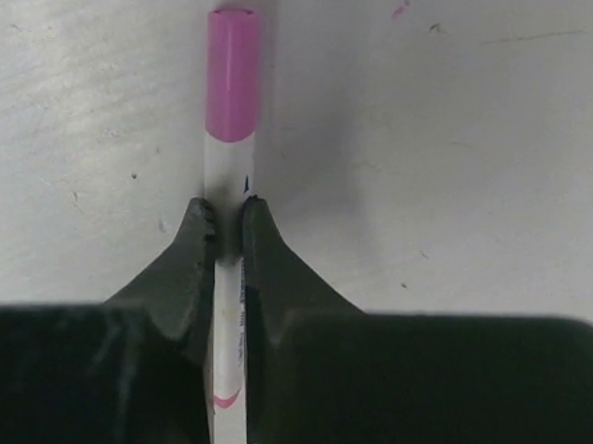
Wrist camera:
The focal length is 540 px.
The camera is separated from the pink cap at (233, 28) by 0.123 m.
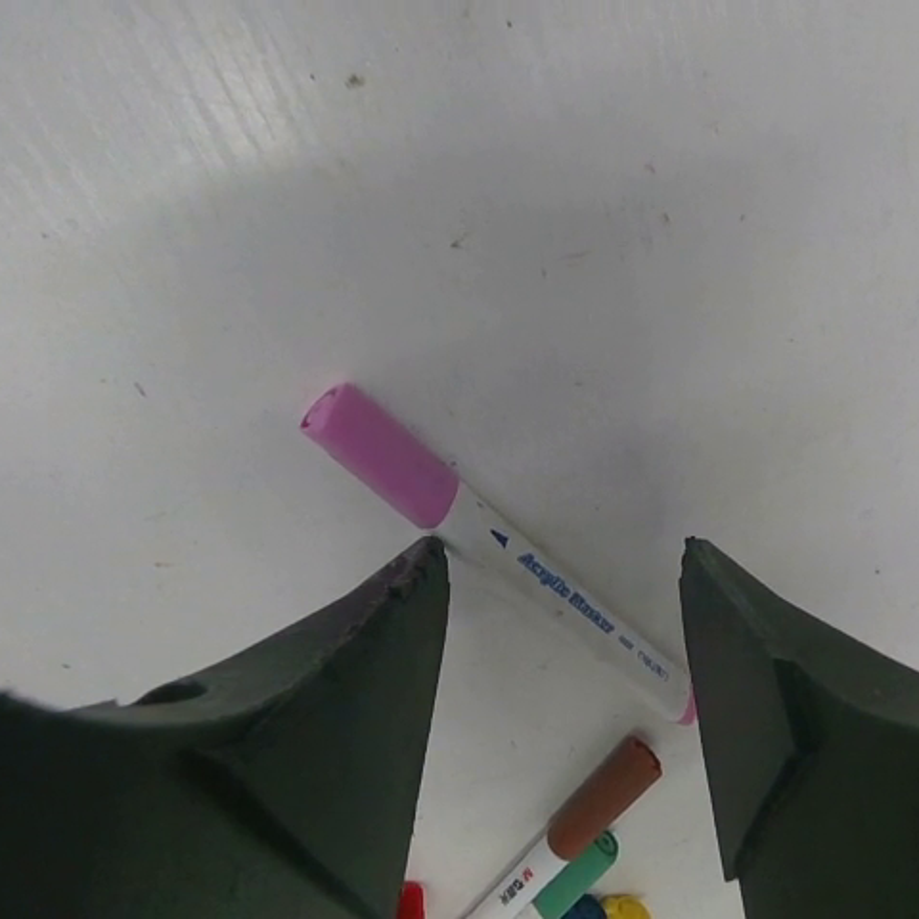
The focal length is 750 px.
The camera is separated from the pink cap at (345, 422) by 0.135 m.
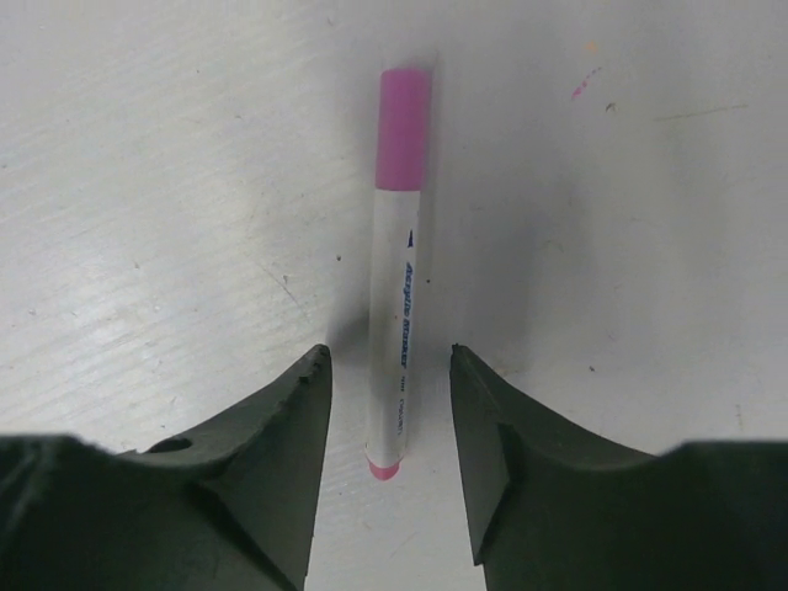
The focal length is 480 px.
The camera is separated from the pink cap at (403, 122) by 0.126 m.
